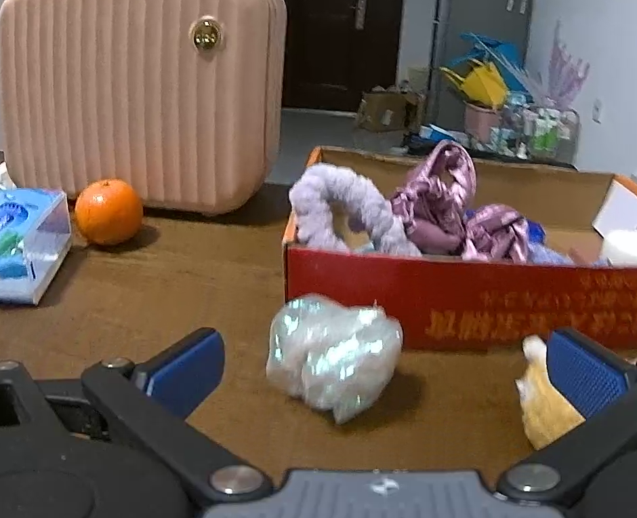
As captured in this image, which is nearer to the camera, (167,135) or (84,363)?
(84,363)

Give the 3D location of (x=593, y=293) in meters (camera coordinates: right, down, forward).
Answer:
(0.170, 0.025, 0.283)

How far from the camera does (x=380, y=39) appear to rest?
427.2 cm

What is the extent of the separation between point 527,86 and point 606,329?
6.910 ft

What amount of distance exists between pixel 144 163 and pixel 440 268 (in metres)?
0.306

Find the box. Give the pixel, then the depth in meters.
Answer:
(478, 297), 0.289 meters

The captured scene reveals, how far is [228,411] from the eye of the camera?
262 millimetres

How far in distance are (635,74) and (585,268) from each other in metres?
1.425

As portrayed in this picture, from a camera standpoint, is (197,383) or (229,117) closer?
(197,383)

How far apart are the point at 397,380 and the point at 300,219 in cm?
11.0

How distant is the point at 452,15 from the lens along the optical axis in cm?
254.9

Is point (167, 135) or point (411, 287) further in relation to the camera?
point (167, 135)

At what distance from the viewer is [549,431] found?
21.3 cm

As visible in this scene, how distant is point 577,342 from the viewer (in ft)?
0.388

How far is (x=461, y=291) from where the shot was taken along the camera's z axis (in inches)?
11.33

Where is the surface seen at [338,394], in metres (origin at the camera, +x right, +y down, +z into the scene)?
(0.008, 0.065, 0.238)

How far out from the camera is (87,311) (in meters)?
0.335

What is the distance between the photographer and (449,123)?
284.3cm
